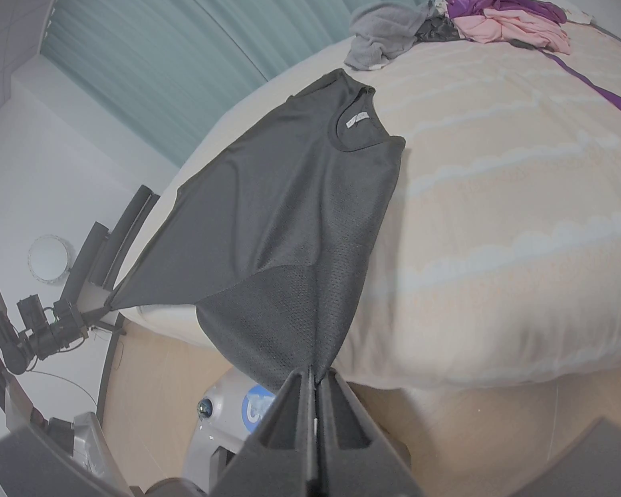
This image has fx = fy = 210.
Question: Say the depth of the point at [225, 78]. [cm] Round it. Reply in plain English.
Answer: The point at [225, 78] is at a depth of 135 cm.

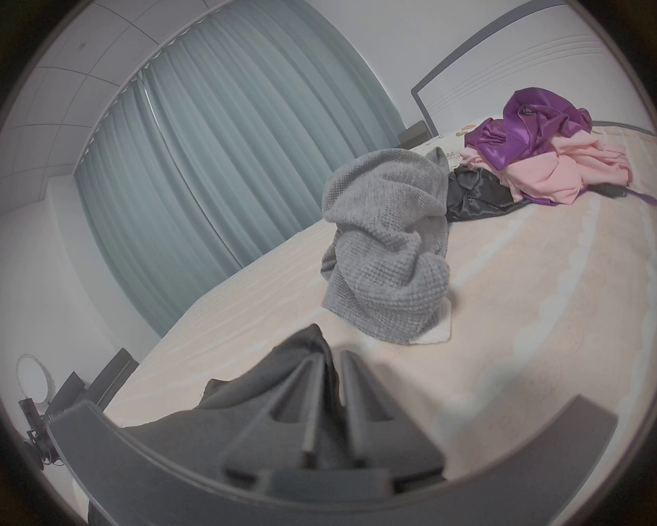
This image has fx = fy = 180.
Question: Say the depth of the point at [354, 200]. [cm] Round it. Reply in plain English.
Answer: The point at [354, 200] is at a depth of 15 cm.

